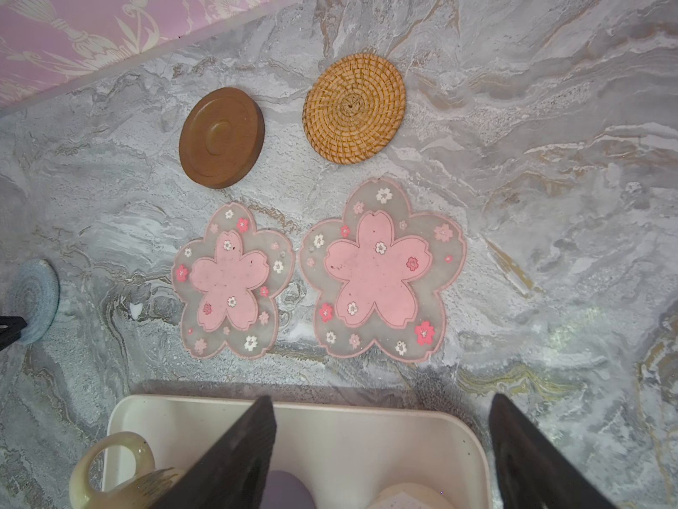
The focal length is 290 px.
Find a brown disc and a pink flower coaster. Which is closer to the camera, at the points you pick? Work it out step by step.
Brown disc: at (223, 130), depth ≈ 32.6 cm
Pink flower coaster: at (381, 258), depth ≈ 25.6 cm
Depths: 25.6 < 32.6
Closer to the camera: pink flower coaster
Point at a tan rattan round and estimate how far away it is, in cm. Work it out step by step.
Position in the image: (356, 98)
Edges: (318, 152), (391, 63)
Span in pixels = √((391 − 318)² + (152 − 63)²) = 115 px
Real span ≈ 10.6 cm
Distance = focal length × real span / span in pixels = 290 × 10.6 / 115 = 26.7 cm
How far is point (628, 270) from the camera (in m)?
0.203
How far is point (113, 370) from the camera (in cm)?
33.0
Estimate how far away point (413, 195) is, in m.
0.258
